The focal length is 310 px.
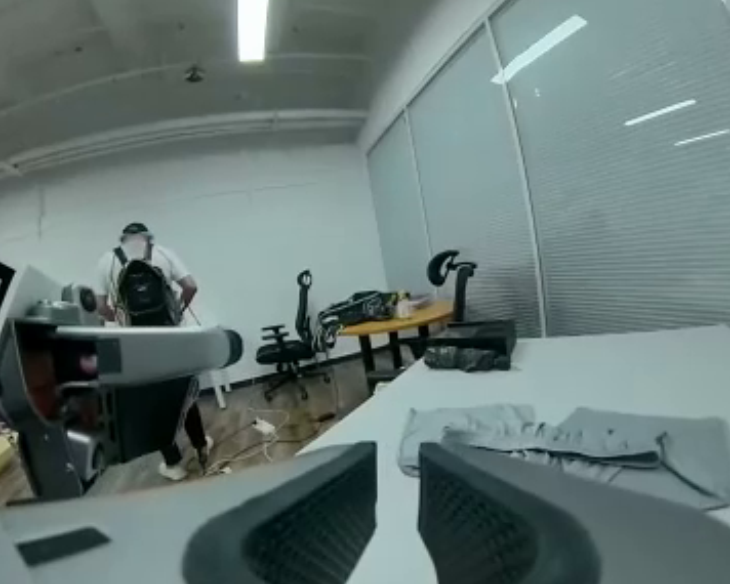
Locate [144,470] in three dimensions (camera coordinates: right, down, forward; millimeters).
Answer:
(-1493, 1175, 1717)

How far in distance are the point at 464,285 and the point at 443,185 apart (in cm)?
107.2

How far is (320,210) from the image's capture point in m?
3.256

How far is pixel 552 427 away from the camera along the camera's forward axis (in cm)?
44.0

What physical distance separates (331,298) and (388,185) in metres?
1.302

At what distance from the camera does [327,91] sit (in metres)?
3.119

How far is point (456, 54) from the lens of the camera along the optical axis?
159.4 centimetres

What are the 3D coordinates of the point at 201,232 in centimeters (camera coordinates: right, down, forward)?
(-166.3, -59.2, 299.1)

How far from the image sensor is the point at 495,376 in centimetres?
73.8

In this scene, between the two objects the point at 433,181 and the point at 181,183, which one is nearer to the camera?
the point at 433,181

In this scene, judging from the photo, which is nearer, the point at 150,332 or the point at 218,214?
the point at 150,332

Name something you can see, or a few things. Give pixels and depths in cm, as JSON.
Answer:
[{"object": "pants", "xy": [589, 445], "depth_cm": 37.4}]

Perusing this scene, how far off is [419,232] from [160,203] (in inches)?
102.52

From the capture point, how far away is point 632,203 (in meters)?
0.883

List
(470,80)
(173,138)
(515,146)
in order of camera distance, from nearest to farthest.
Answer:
(515,146) → (470,80) → (173,138)

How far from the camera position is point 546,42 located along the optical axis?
1.019 m

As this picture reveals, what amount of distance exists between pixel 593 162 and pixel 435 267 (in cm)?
81.1

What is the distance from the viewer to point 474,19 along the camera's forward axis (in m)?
1.356
